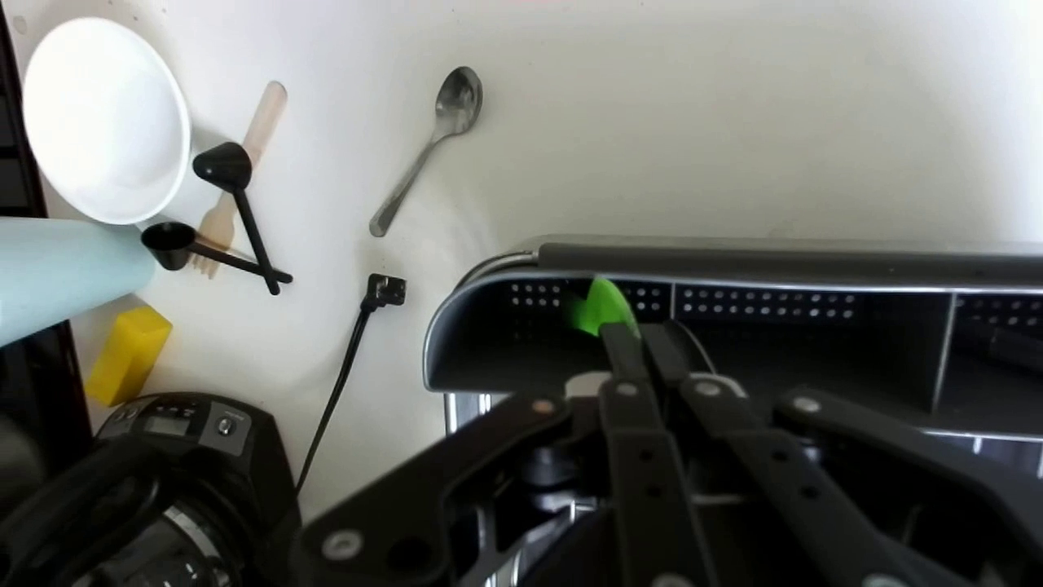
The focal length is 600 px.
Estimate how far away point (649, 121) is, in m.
0.36
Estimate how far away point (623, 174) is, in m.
0.37
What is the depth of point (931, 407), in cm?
21.8
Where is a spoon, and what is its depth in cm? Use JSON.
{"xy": [458, 103], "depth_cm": 37.8}
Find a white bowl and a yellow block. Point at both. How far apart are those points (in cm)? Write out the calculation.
White bowl: pixel (107, 111), depth ≈ 44.7 cm
Yellow block: pixel (139, 333), depth ≈ 47.1 cm
Difference in the image plane ≈ 16.7 cm
Depth difference = 47.1 − 44.7 = 2.4 cm
Straight-line distance = √(difference in the image plane² + depth difference²) = √(16.7² + 2.4²) = 16.9 cm
